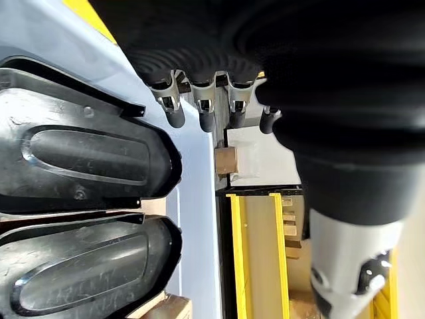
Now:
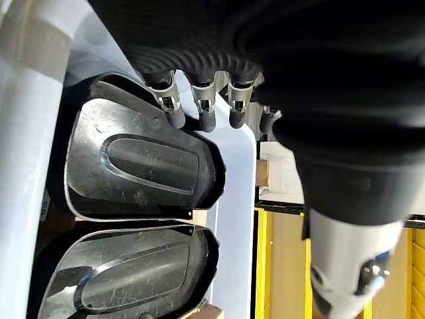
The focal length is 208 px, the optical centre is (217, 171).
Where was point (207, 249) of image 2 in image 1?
[170, 237]
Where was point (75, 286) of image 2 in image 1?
[9, 290]
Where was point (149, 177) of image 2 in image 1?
[88, 170]
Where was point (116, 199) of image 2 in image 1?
[47, 195]
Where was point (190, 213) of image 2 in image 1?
[138, 202]
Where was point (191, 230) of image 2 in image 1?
[141, 219]
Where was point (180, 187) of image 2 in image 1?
[129, 178]
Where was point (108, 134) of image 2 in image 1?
[28, 126]
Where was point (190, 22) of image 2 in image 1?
on the gripper
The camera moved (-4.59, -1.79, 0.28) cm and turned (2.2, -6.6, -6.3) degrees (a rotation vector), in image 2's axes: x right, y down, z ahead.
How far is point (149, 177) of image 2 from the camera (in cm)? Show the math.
Match in image 1: (88, 170)
Lens distortion: small
Corrected for the turn = (88, 170) rotated by (-2.2, 6.6, 6.3) degrees = (120, 166)
Disparity in x = 120 - 149 = -29 px
Pixels from centre = 120 - 217 = -97 px
Depth = (focal length * move right - pixels from centre * move ahead) / disparity = (208 * (-4.59) - (-97) * 0.28) / (-29) = (-954.72 - (-27.16)) / (-29) = -927.56 / (-29) = 32.0 cm
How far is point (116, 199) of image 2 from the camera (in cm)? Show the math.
Match in image 1: (47, 195)
Lens distortion: small
Corrected for the turn = (47, 195) rotated by (-2.2, 6.6, 6.3) degrees = (81, 185)
Disparity in x = 81 - 116 = -35 px
Pixels from centre = 81 - 217 = -136 px
Depth = (focal length * move right - pixels from centre * move ahead) / disparity = (208 * (-4.59) - (-136) * 0.28) / (-35) = (-954.72 - (-38.08)) / (-35) = -916.64 / (-35) = 26.2 cm
